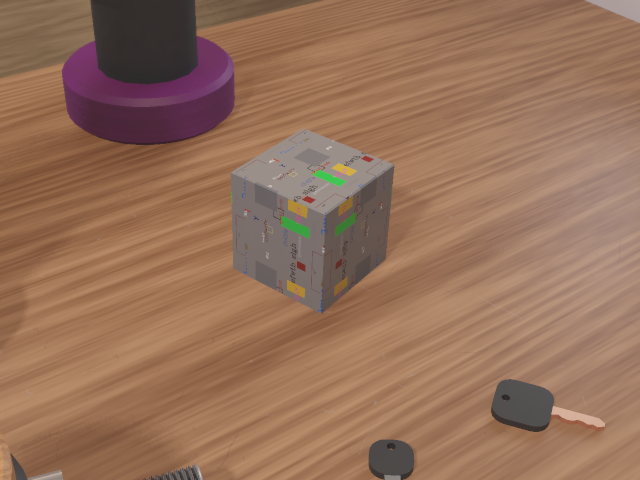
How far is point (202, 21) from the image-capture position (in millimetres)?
1067

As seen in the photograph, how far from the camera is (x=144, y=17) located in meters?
0.595

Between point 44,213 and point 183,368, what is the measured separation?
0.537 ft

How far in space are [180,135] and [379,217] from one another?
0.611ft

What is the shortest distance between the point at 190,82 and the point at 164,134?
4.0cm

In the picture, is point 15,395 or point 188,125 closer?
point 15,395

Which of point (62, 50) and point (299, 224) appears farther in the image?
point (62, 50)

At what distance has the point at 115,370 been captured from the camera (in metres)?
0.449

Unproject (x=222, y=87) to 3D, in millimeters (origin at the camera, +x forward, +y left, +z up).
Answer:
(633, 67, 105)

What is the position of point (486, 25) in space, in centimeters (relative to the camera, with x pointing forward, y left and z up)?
(81.3, -14.7, 18.9)

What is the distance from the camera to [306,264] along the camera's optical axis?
1.562ft

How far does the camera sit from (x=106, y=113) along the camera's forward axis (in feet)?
2.004

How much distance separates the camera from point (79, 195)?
1.879 ft

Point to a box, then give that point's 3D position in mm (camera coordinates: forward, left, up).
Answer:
(311, 217), at (457, 4, 11)

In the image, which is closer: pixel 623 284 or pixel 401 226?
pixel 623 284

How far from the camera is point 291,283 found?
491 mm

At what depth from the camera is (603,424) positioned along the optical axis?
0.427 meters

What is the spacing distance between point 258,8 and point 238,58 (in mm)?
388
